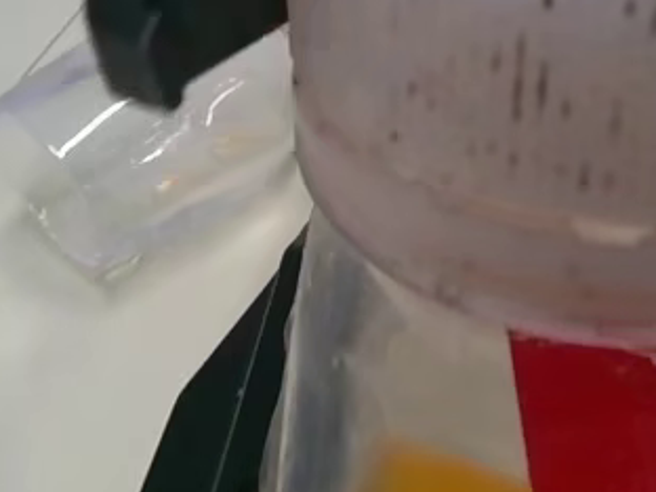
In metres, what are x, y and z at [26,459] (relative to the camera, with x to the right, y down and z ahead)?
(-0.077, 0.055, 0.238)

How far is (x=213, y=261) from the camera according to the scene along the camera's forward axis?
0.278 meters

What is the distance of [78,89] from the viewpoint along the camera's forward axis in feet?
0.948

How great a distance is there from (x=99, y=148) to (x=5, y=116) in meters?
0.031

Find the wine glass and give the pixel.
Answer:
(137, 165)

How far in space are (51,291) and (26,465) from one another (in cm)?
6.2

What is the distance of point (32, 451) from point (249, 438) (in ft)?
0.623

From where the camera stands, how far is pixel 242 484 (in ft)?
0.214

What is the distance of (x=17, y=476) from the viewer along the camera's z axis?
23.5 centimetres

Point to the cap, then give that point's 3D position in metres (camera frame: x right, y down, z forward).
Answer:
[654,45], at (0.024, -0.015, 0.057)

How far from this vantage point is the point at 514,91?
5.9cm

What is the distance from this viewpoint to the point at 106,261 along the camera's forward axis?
0.284m

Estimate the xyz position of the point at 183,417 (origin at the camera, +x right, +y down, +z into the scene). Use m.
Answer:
(-0.011, 0.013, 0.070)

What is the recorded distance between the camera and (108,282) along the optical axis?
0.916 feet

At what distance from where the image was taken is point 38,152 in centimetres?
28.0
